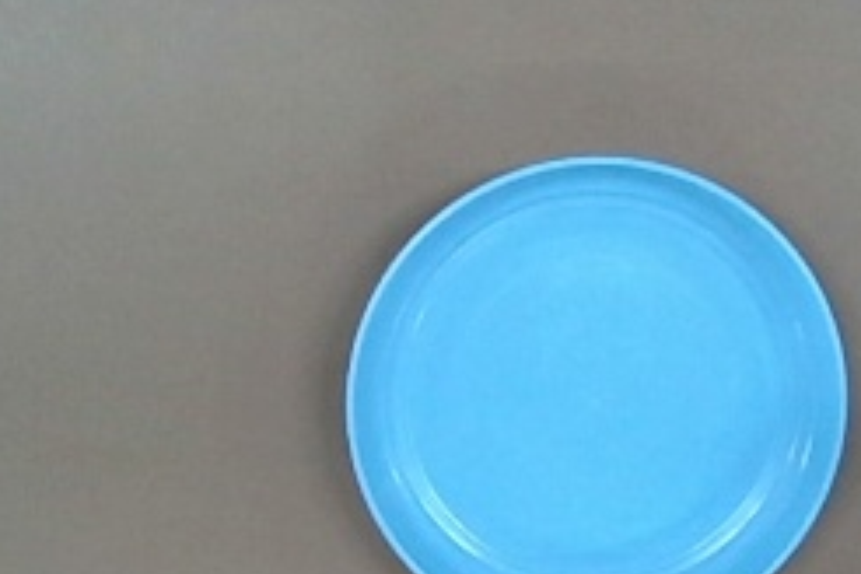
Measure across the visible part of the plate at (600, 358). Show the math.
Real size ~ 19.5 cm
Opposite edges: (348, 402), (845, 402)
Apparent size = 845 - 348 = 497 px
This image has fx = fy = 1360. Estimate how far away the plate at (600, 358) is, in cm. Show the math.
Distance from the camera = focal length * real size / apparent size = 1360 * 19.5 / 497 = 53.4 cm
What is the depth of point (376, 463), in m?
0.540
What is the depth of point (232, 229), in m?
0.536
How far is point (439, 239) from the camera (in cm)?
52.1
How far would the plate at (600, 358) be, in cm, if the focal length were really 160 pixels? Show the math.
Distance from the camera = focal length * real size / apparent size = 160 * 19.5 / 497 = 6.3 cm
